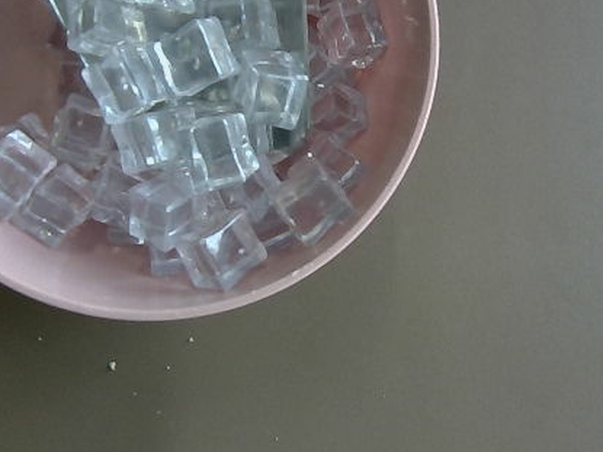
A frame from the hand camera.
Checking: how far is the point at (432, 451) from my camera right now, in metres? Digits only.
0.329
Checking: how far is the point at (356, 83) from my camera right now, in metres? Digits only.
0.294
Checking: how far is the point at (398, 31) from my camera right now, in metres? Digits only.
0.265
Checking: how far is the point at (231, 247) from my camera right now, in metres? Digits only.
0.250
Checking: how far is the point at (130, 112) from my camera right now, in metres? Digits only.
0.243
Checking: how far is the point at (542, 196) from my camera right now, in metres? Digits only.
0.335
